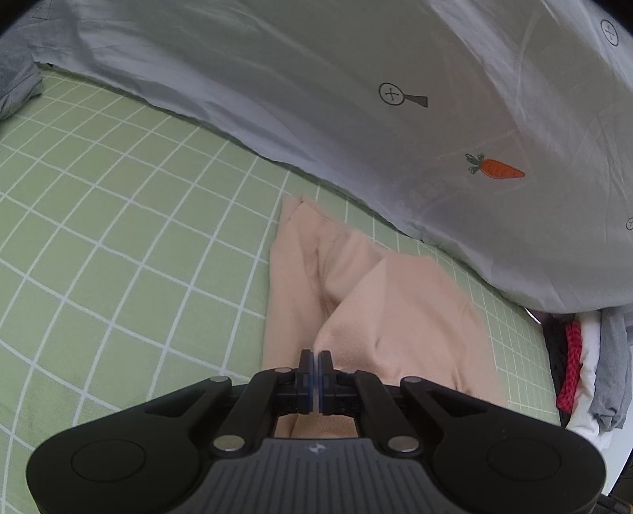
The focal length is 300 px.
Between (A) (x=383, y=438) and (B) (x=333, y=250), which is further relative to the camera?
(B) (x=333, y=250)

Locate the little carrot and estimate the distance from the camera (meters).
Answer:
(497, 169), 0.269 meters

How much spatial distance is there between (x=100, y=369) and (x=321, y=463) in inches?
5.88

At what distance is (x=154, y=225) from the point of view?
195 mm

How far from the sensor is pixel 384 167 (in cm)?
32.7

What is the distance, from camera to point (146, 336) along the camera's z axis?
0.518 ft

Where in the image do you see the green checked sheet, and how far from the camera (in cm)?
(119, 245), 17.3 cm

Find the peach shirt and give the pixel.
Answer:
(380, 308)

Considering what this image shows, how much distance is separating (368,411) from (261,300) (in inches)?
5.96

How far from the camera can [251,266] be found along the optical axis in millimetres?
224

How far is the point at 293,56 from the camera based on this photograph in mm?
232

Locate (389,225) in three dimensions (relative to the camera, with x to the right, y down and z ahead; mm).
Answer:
(94, -80, 361)

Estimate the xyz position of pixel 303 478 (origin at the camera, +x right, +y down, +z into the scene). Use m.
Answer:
(-0.002, 0.038, 0.049)

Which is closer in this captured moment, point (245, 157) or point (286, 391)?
point (286, 391)

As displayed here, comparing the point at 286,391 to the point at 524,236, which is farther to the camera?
the point at 524,236

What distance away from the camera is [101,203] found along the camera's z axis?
0.177m

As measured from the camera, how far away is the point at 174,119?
25.9cm

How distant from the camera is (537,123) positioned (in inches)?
7.84

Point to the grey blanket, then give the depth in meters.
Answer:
[356, 119], 0.281 meters

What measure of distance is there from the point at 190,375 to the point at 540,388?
57.8 cm

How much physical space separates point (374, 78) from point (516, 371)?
45.6 centimetres
